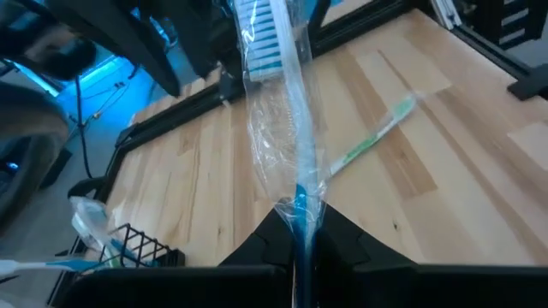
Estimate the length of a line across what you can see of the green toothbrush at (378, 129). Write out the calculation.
Actual size ≈ 15.5 cm
Endpoints: (331, 172), (415, 98)
Size in pixels = √((415 - 331)² + (172 - 98)²) = 112 px
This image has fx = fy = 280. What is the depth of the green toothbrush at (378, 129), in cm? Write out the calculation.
Depth = focal length × actual size / size in pixels = 280 × 15.5 / 112 = 38.8 cm
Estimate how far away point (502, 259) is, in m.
0.231
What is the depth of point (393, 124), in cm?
36.8
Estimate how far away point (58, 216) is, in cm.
249.3
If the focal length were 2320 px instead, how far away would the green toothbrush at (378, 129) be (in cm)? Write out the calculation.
Depth = focal length × actual size / size in pixels = 2320 × 15.5 / 112 = 321.1 cm
